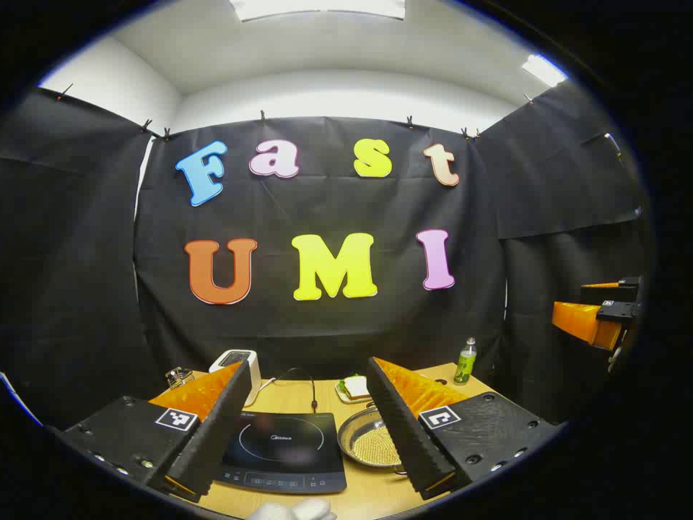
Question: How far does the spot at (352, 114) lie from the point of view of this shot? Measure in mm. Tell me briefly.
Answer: 1018 millimetres.

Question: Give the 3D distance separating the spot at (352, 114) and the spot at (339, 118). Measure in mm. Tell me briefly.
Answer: About 104 millimetres apart.

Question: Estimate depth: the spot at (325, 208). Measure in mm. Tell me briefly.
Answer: 919 millimetres, roughly.

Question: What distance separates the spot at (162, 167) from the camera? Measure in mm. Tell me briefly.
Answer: Depth: 779 millimetres.

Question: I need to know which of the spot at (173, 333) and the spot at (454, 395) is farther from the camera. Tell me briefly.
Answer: The spot at (173, 333), I'd say.

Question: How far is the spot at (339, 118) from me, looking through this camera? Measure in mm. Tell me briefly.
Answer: It's roughly 979 millimetres from the lens.

